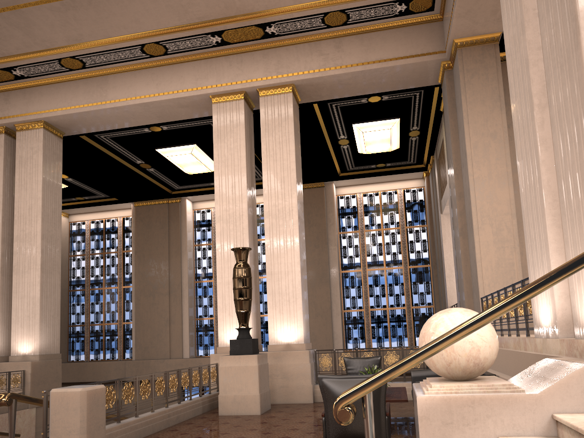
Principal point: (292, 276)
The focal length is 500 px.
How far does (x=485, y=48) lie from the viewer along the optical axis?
8861mm

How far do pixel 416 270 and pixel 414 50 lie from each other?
8224mm

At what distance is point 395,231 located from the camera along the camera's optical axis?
55.3 feet

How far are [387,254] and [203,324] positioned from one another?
22.5ft

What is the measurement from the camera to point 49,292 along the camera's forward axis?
11.3 metres

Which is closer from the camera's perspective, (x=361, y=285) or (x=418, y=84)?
(x=418, y=84)

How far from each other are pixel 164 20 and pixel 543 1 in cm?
785

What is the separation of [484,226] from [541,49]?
4717 millimetres

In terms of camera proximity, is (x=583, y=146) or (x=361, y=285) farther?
(x=361, y=285)

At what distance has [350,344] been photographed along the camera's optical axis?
1675 cm

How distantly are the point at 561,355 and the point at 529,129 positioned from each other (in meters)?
1.88

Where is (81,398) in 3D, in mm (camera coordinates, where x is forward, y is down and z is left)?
(4692, 1136, 1962)

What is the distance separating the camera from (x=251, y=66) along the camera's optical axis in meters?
10.3

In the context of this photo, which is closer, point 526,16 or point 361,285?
point 526,16

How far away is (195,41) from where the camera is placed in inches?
400

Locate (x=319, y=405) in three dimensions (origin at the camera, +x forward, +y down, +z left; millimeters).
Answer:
(8896, 2275, -490)

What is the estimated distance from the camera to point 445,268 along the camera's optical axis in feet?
45.6

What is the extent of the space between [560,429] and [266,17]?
9085 millimetres

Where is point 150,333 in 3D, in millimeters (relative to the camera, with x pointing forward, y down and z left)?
(17540, 1998, 4927)

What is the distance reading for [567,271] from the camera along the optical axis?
2279 millimetres

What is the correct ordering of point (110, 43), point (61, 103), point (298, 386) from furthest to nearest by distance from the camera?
point (61, 103) > point (110, 43) > point (298, 386)

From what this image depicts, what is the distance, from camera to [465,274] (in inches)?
362

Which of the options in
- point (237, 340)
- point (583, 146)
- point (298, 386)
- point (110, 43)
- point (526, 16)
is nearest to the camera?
point (583, 146)
